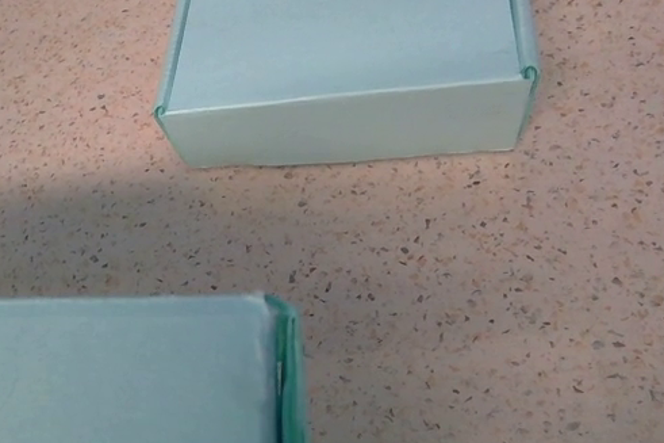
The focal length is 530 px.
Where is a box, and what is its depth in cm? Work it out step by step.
Location: (311, 56)
Edge pixels: (167, 58), (537, 58)
Apparent size = 537 - 167 = 370 px
True size ≈ 15.2 cm
Depth = focal length · true size / apparent size = 530 · 15.2 / 370 = 21.8 cm
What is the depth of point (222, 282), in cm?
23.2
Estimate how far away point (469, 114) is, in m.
0.21
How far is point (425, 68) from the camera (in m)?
0.20
